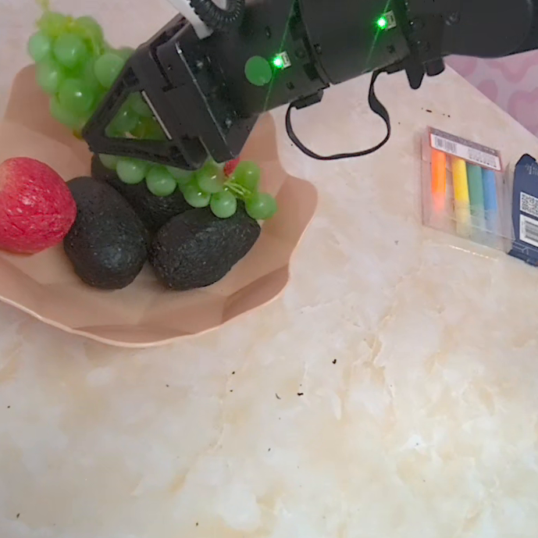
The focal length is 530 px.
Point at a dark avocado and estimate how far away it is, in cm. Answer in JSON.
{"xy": [105, 244], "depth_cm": 34.7}
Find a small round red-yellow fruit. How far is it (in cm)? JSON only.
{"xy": [22, 208], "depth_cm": 31.4}
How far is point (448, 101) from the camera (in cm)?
67.6
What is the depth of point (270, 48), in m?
0.278
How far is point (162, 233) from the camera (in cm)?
37.1
